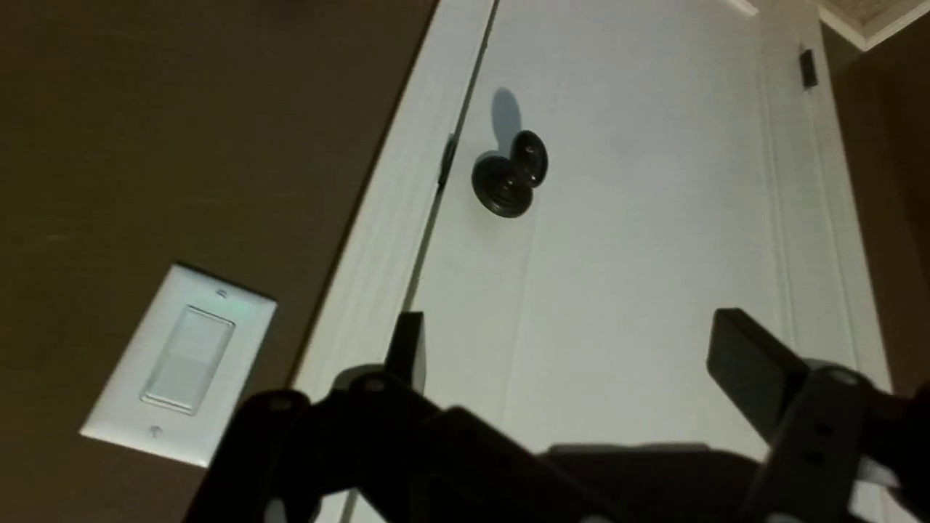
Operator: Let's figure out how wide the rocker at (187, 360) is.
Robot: 36 millimeters
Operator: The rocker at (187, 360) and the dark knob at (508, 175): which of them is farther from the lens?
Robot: The dark knob
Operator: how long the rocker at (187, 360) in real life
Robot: 64 millimeters
